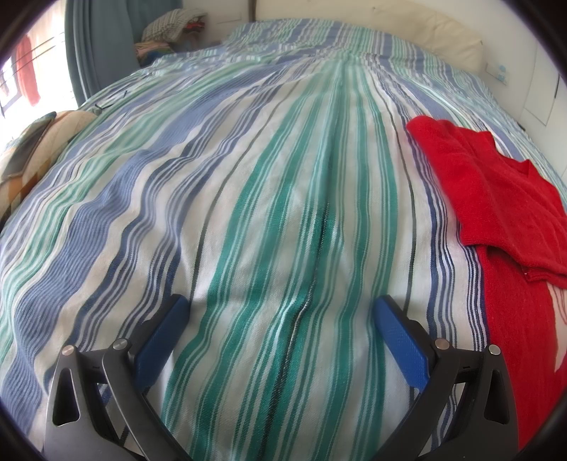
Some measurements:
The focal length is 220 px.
Tell me how far into the scene the bedspread at (248, 177) sits, measured from the camera. Use centimeters. Spell it out.
twelve centimetres
which one closer to camera, the point at (193, 186) or the point at (355, 354)?
the point at (355, 354)
From the bedspread at (248, 177), how far is the point at (156, 77) in centimeters? Spell it out.
sixty-seven centimetres
Measure how far the point at (193, 186) and the point at (124, 272) are from each other. Use centimeters. Spell it out.
six centimetres
